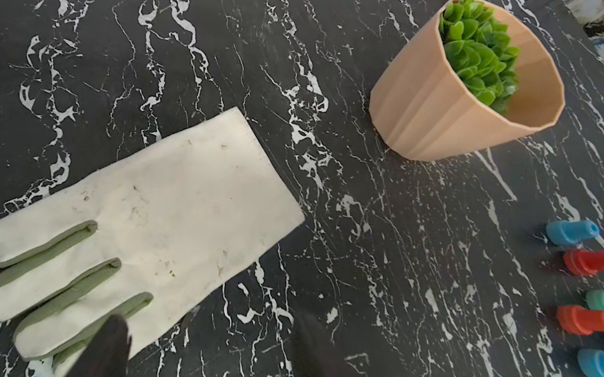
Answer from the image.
How far back from the lens is the spot at 82,127? Answer in millimetres.
279 mm

How far is the spot at 59,141 from me, looking through this camera? Answer in millimetres.
267 mm

What's the camera depth reading for the spot at 329,170? Answer in millimetres.
393 mm

